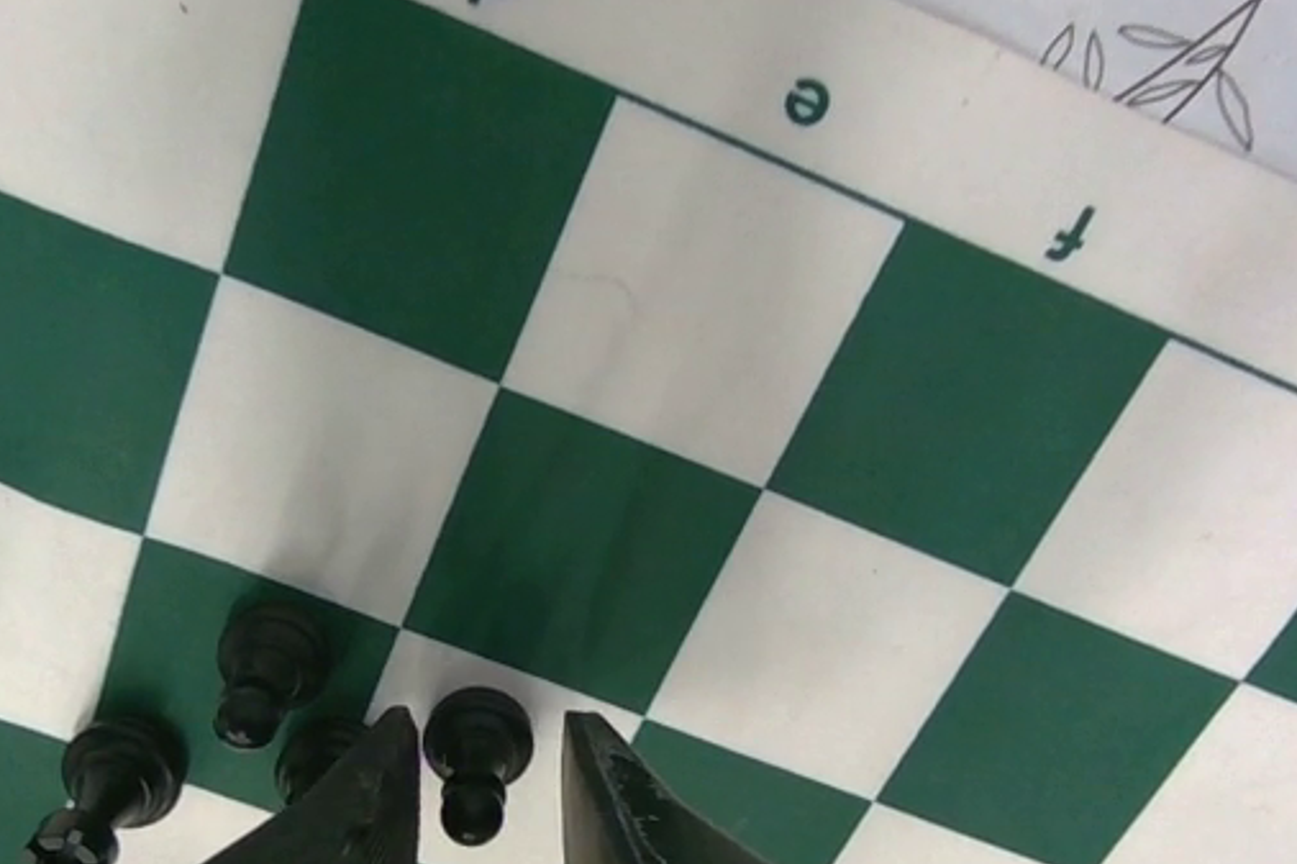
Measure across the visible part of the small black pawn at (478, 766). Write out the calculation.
Physical span ≈ 2.2 cm
Edges: (478, 688), (478, 844)
Apparent span = 844 − 688 = 156 px
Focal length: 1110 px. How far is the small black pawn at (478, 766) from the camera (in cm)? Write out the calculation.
Depth = focal length × physical span ÷ apparent span = 1110 × 2.2 ÷ 156 = 15.7 cm
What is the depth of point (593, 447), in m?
0.143
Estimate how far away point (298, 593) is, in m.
0.153
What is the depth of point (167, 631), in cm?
15.6
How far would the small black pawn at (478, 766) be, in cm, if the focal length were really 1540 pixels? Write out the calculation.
Depth = focal length × physical span ÷ apparent span = 1540 × 2.2 ÷ 156 = 21.7 cm
